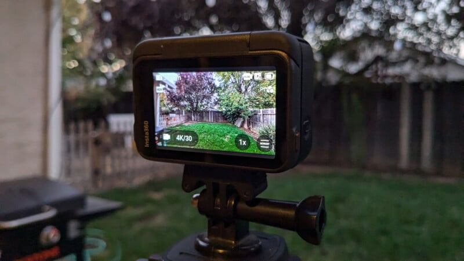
Input: Report the depth value at the black camera housing at (x=225, y=58). I need it in m.
Output: 0.225m
Input: Report the depth value at the camera lcd screen at (x=216, y=111). I need it in m.
Output: 0.234m
Input: Report the depth value at the action camera at (x=225, y=99). I need it in m.
Output: 0.231m
Input: Jaw opening for the action camera at (x=225, y=99), in m?
Output: 0.074m
Input: How about the black camera housing at (x=225, y=58), does it exceed 0.04m across?
Output: yep
